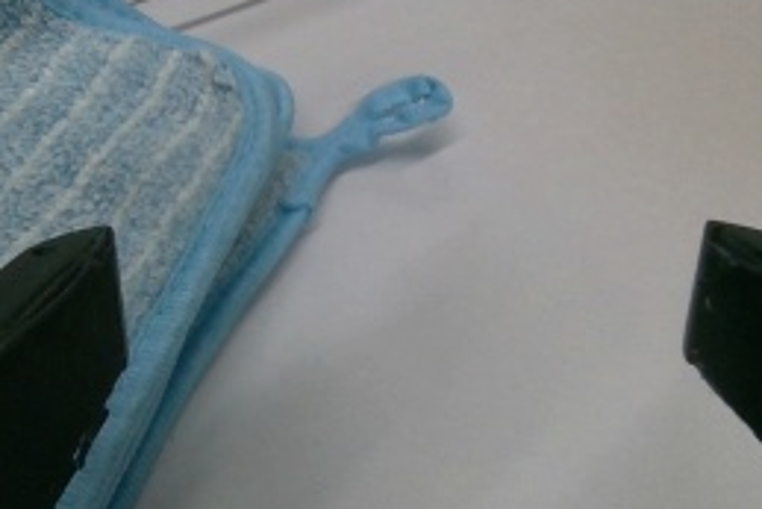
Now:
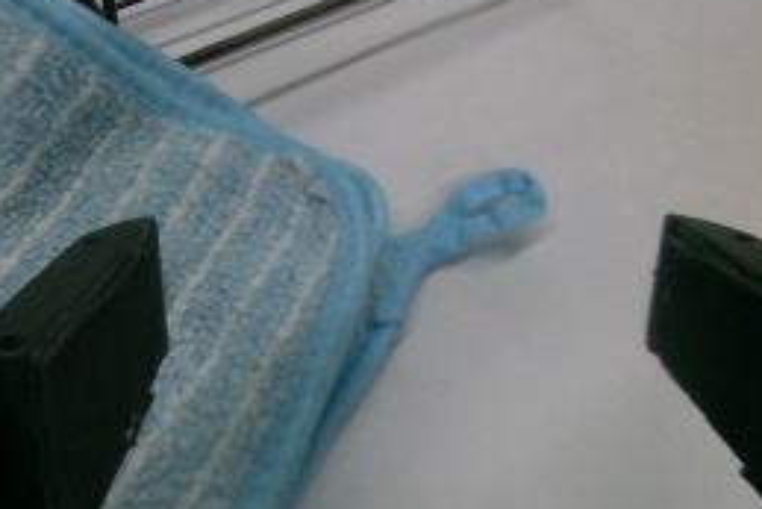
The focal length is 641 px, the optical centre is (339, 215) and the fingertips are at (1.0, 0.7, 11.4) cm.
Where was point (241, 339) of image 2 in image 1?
[142, 205]
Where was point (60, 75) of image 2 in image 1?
out of view
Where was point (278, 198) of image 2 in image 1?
[184, 88]
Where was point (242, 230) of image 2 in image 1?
[148, 116]
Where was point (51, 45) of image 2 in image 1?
out of view
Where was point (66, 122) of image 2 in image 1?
out of view
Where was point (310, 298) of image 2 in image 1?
[212, 165]
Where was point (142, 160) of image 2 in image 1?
[48, 59]
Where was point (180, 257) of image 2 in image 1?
[84, 138]
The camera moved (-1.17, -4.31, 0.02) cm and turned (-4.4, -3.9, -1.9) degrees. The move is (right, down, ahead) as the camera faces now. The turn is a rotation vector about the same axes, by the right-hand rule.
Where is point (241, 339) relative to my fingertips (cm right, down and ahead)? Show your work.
Match in image 1: (142, 205)
Lens distortion: small
With the camera's turn undone = (142, 205) rotated by (4.4, 3.9, 1.9) degrees = (189, 150)
Parallax in y = 150 − 339 = -189 px
Pixels from centre = 150 − 215 = -65 px
Depth = (focal length × move down − pixels from centre × move ahead) / parallax = (641 × (-4.31) − (-65) × 0.02) / (-189) = (-2762.71 − (-1.3)) / (-189) = -2761.41 / (-189) = 14.6 cm
Right of the camera = (x − centre x) × depth / focal length = (241 − 339) × 14.6 / 641 = -2.2 cm
Down from the camera = (y − centre y) × depth / focal length = (339 − 215) × 14.6 / 641 = 2.8 cm
Offset = (right, down, depth) − fingertips = (-2.2, 2.8, 14.6) − (1.0, 0.7, 11.4) = (-3.2, 2.1, 3.2) cm
Between the fingers? no
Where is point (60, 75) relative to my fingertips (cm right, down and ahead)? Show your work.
Match in image 1: out of view, so can't triangulate
Estimated depth ≈ 16.0 cm
Right of the camera = (x − centre x) × depth / focal length = (60 − 339) × 16.0 / 641 = -7.0 cm
Down from the camera = (y − centre y) × depth / focal length = (75 − 215) × 16.0 / 641 = -3.5 cm
Offset = (right, down, depth) − fingertips = (-7.0, -3.5, 16.0) − (1.0, 0.7, 11.4) = (-8.0, -4.2, 4.6) cm
Between the fingers? no
